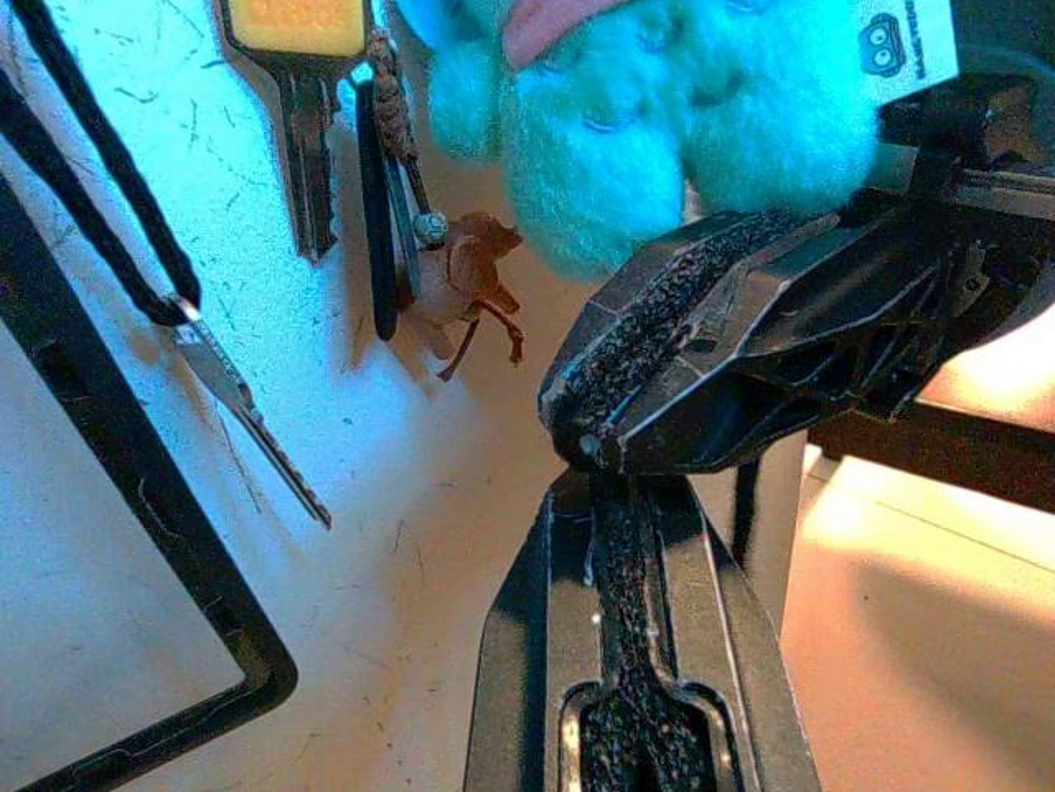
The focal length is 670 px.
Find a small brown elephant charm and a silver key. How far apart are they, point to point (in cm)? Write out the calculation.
Small brown elephant charm: pixel (464, 287), depth ≈ 13.9 cm
Silver key: pixel (200, 347), depth ≈ 10.4 cm
Difference across the image ≈ 4.0 cm
Depth difference = 13.9 − 10.4 = 3.5 cm
Total distance = √(difference across the image² + depth difference²) = √(4.0² + 3.5²) = 5.3 cm
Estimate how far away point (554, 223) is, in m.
0.11
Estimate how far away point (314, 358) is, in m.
0.13
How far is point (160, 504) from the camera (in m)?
0.10
